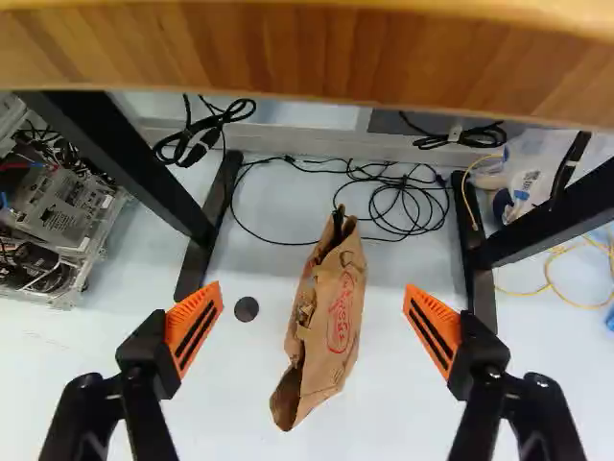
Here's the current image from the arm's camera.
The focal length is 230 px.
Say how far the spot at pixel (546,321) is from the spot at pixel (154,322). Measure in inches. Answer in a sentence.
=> The straight-line distance between the spot at pixel (546,321) and the spot at pixel (154,322) is 39.9in.
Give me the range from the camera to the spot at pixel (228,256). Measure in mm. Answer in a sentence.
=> Measured from the camera, the spot at pixel (228,256) is 768mm away.
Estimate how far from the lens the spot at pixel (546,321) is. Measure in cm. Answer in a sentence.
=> The distance between the lens and the spot at pixel (546,321) is 69.8cm.
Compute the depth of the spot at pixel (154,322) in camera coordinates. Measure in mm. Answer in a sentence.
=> The estimated depth of the spot at pixel (154,322) from the camera is 124mm.
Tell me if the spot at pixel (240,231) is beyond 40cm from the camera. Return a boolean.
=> True
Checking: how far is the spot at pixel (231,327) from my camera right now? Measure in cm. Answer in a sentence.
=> From where the picture was taken, the spot at pixel (231,327) is about 67.6cm away.
